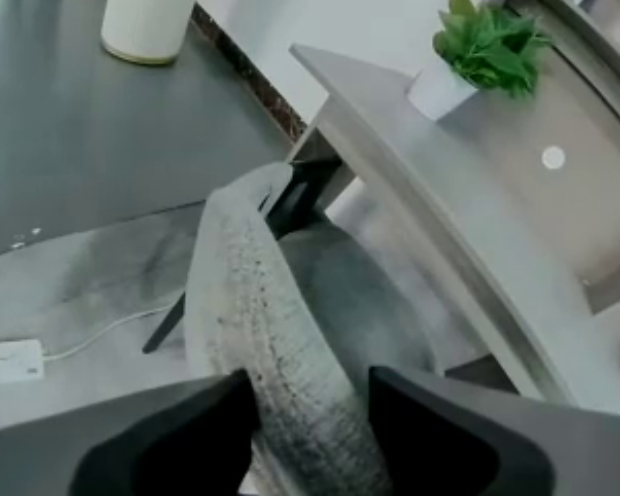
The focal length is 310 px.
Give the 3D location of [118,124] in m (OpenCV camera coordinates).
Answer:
(-0.501, -0.315, 0.693)

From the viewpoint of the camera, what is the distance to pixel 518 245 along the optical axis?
43.4 centimetres

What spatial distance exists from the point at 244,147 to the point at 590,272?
0.976 m

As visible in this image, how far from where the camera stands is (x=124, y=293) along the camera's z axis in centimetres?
71.0

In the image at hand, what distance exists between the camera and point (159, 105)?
802 mm

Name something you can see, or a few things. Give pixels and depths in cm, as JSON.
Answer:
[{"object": "potted plant", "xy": [483, 52], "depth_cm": 41.2}]

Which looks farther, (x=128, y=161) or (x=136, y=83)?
(x=136, y=83)

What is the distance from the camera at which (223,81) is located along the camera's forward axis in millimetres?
1034

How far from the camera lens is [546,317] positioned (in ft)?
1.177

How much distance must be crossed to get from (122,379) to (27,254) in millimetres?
341

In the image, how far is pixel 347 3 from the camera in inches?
29.33

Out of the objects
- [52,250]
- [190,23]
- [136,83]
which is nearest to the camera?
[52,250]

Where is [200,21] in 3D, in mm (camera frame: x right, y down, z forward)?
(-503, -1030, 1159)

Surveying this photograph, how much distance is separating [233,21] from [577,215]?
52.42 inches

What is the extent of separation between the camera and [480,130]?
64.5 centimetres

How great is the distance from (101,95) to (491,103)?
39.81 inches

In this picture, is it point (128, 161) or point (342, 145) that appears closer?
point (342, 145)

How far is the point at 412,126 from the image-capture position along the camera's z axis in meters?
0.452
